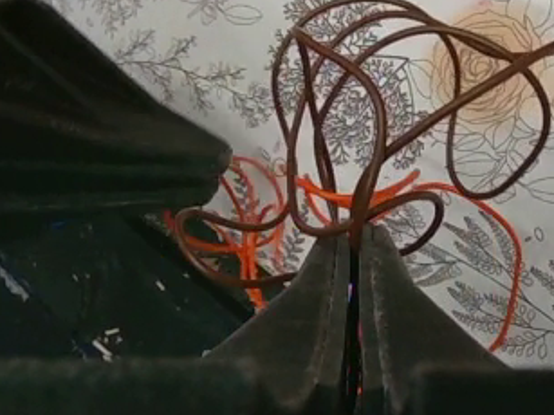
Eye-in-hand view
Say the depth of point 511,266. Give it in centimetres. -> about 22.7 cm
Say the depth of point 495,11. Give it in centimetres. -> about 23.0 cm
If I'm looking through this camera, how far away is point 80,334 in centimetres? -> about 35.3 cm
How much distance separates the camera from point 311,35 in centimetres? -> about 27.4 cm
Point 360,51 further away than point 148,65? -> no
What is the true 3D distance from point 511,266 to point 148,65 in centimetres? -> about 18.8 cm
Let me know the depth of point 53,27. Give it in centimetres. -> about 22.0 cm
